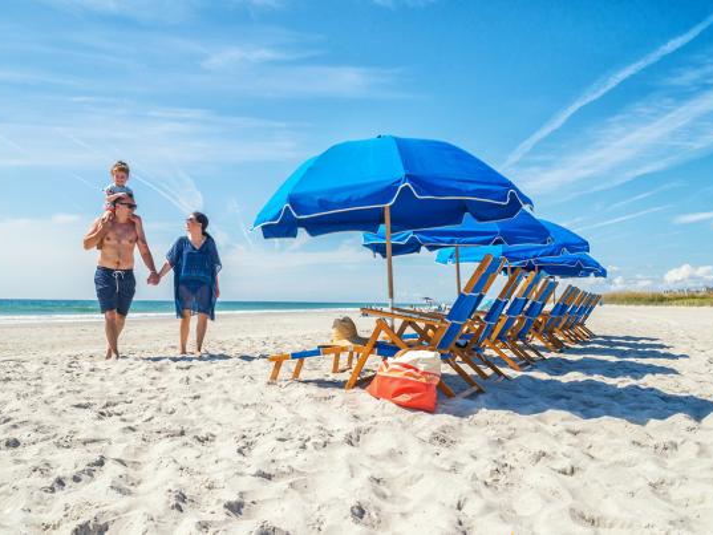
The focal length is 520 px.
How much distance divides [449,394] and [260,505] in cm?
195

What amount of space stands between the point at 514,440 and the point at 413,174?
1.80 meters

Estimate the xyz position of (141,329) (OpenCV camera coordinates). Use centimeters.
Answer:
(-540, 157, 1303)

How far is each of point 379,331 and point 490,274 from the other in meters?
0.94

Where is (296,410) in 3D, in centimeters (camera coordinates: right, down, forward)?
(-37, 90, 326)

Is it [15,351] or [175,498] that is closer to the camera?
[175,498]

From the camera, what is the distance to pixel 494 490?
7.03 ft

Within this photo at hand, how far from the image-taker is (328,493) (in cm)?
205

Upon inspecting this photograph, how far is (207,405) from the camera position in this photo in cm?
336

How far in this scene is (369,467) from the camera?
233 cm

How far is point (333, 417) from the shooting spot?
309 cm

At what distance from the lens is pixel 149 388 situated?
384 centimetres

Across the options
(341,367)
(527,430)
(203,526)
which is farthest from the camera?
(341,367)

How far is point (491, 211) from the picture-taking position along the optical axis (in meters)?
4.95

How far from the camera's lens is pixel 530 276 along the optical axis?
5.56 m

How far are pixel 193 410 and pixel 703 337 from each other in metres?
9.46

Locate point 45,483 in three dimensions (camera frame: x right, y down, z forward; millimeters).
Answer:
(-1205, 839, 2005)

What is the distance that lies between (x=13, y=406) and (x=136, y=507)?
71.7 inches

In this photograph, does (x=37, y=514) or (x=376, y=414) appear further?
(x=376, y=414)

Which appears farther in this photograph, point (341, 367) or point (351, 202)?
point (341, 367)

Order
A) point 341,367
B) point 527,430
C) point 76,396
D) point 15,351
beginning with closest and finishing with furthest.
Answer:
point 527,430, point 76,396, point 341,367, point 15,351

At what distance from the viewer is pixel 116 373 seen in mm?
4422

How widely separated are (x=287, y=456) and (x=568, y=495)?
3.98ft
